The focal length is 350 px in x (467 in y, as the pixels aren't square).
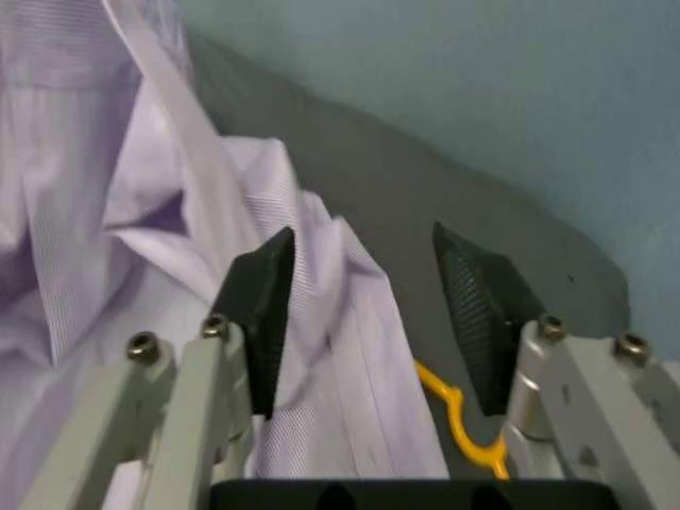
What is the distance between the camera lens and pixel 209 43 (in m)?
0.554

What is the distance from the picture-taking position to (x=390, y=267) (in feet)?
1.289

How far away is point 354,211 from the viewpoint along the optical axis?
42.4cm
